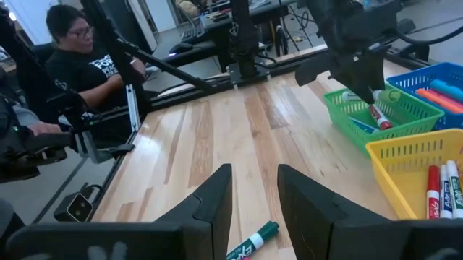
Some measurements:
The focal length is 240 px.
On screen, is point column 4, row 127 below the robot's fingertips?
no
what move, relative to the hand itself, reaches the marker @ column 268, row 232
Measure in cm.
right by 3.5, then down by 17.0, then forward by 13.9
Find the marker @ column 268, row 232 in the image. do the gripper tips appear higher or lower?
higher
